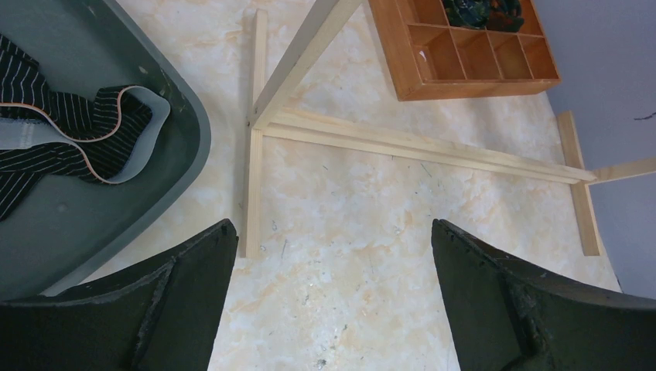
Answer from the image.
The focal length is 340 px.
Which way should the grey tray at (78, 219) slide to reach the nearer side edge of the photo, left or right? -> left
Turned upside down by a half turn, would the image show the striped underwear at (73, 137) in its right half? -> yes
